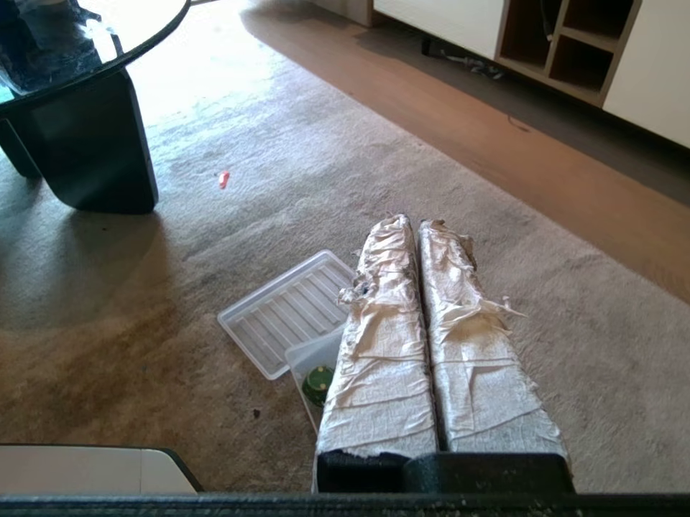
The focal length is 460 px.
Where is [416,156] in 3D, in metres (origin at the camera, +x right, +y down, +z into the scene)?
(0.196, -0.278, 1.254)

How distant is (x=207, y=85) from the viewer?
5.149ft

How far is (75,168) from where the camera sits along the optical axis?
104.8 cm

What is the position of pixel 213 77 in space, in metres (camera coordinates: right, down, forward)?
(-0.444, -0.618, 1.601)

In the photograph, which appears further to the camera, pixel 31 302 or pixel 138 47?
pixel 31 302

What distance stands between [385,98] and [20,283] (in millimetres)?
1095

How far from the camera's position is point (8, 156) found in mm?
1202

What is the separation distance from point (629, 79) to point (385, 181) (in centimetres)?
66.4

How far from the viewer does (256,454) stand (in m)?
0.726

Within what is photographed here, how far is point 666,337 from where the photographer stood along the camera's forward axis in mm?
839

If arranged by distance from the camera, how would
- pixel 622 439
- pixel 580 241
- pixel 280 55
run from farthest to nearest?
pixel 280 55 → pixel 580 241 → pixel 622 439

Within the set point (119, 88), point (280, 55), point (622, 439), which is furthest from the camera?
point (280, 55)

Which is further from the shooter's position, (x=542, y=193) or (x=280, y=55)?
(x=280, y=55)

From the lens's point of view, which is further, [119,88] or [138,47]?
[119,88]

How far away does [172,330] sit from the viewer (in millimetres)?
893

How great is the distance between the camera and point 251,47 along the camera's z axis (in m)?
1.771

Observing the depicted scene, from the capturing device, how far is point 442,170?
3.969 feet

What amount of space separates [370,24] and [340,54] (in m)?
0.277

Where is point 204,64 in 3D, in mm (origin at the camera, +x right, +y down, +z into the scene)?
(-496, -690, 1671)

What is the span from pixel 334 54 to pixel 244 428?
55.67 inches

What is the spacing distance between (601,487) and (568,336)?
277mm

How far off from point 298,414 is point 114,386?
0.327 m

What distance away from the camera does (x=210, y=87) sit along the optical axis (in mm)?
1553
